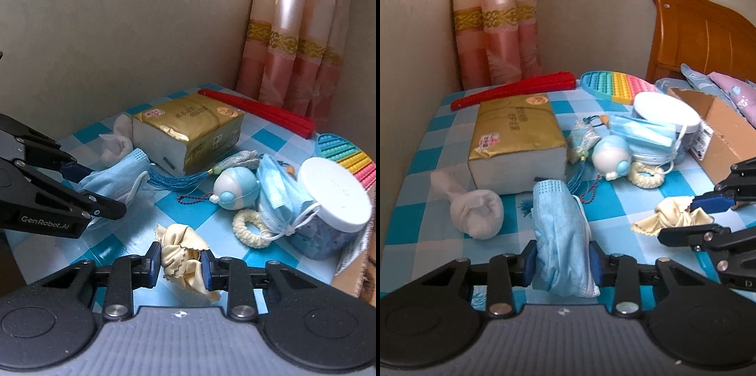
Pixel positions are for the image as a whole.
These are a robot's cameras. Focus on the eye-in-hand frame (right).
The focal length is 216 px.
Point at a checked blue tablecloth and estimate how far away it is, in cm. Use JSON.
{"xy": [436, 240], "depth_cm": 18.9}
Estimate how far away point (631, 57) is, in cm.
105.3
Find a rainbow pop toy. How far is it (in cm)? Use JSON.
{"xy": [618, 84], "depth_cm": 46.3}
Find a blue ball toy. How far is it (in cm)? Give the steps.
Pixel: (609, 156)
Edges: (604, 136), (618, 177)
Apparent span = √((618 - 604)² + (177 - 136)²) = 43 px
Physical span ≈ 4.9 cm
Depth = focal length · physical span / apparent span = 216 · 4.9 / 43 = 24.6 cm
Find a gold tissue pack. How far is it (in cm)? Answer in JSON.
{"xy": [513, 142], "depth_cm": 19.6}
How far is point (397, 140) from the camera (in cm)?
22.9
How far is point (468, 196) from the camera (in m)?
0.183
